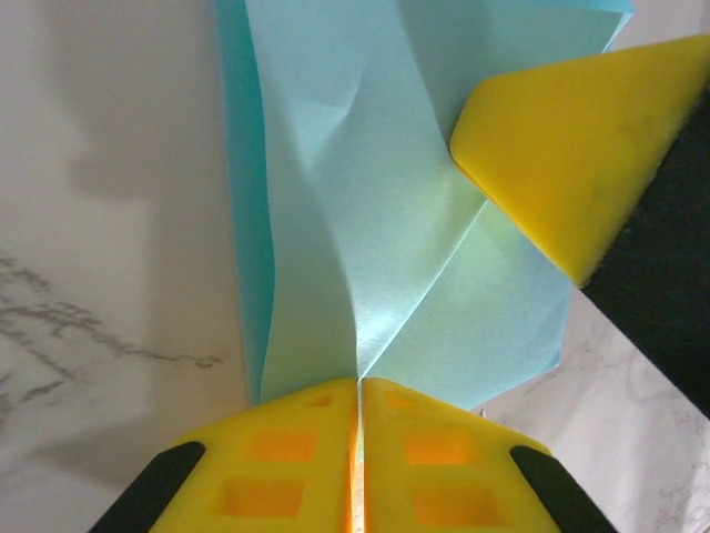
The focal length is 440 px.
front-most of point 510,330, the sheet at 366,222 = sheet at 366,222
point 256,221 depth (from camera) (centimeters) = 7.0
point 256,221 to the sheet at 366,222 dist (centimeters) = 2.2
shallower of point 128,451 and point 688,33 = point 128,451
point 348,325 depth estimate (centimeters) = 8.7
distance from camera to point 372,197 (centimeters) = 8.0
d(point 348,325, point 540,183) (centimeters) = 4.4
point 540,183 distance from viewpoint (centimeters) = 6.7
